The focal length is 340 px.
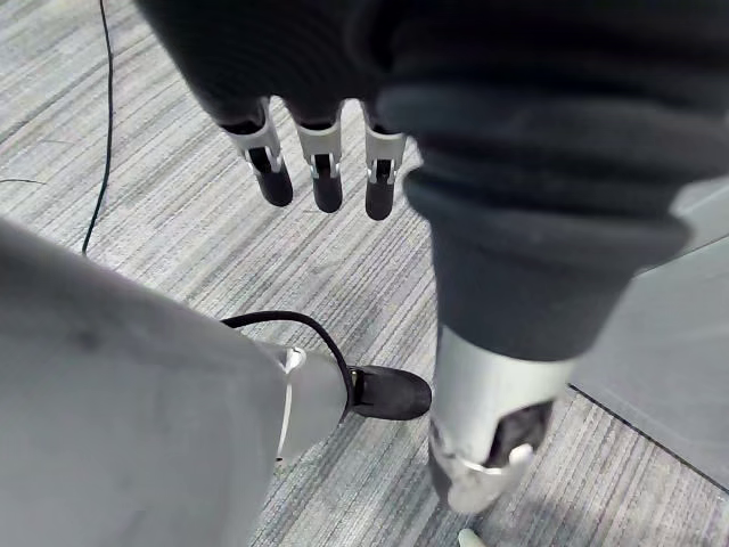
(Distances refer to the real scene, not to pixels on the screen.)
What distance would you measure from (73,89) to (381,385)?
73.4 cm

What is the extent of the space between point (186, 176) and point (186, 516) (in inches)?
22.32

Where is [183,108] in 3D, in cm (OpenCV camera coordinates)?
(-33.1, -31.0, 60.9)

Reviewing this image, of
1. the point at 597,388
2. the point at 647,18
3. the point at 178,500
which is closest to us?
the point at 647,18

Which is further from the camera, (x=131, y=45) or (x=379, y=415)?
(x=131, y=45)

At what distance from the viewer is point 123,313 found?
0.106 metres

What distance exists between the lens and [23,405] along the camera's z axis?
8.0 centimetres

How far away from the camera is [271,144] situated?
13.8 centimetres

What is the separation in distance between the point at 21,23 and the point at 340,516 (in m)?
1.043

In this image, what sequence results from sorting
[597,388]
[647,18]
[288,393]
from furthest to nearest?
[597,388] > [288,393] > [647,18]

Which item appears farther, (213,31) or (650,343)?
(650,343)

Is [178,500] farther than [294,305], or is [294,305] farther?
[294,305]

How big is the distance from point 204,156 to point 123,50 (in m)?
0.291

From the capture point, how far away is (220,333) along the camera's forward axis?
146 millimetres

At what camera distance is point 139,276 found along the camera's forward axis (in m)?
0.509

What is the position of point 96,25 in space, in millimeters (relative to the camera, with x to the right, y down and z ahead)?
(-529, -499, 656)

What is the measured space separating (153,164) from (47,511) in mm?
612

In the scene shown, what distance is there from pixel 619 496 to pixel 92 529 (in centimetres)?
59.2

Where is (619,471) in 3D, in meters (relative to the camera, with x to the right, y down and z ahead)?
(0.340, 0.255, 0.473)

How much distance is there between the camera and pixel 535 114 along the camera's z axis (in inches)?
1.59

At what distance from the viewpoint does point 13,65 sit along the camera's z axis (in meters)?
0.612

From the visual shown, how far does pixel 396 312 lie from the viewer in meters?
0.521

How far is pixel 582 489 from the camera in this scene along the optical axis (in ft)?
1.515
